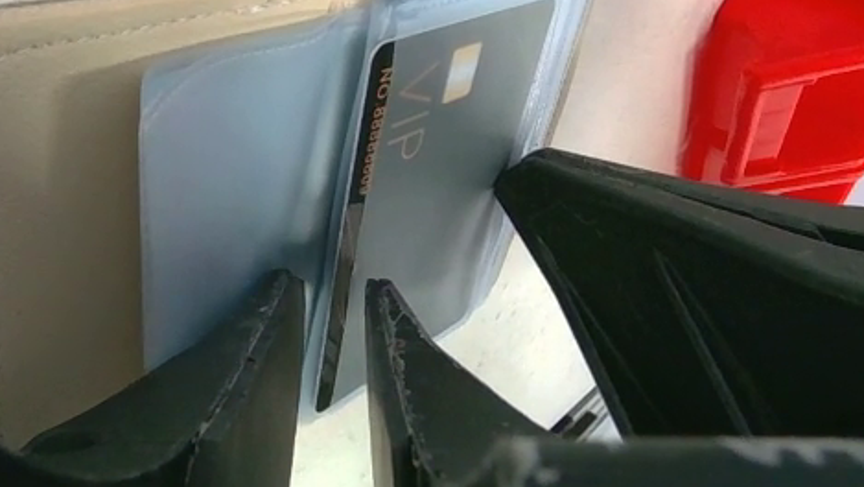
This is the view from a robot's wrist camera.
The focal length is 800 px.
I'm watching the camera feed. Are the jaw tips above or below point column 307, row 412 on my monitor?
Above.

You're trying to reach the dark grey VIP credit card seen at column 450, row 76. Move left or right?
Right.

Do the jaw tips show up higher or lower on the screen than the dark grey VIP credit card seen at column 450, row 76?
Lower.

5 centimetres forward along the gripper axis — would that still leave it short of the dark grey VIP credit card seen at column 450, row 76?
No.

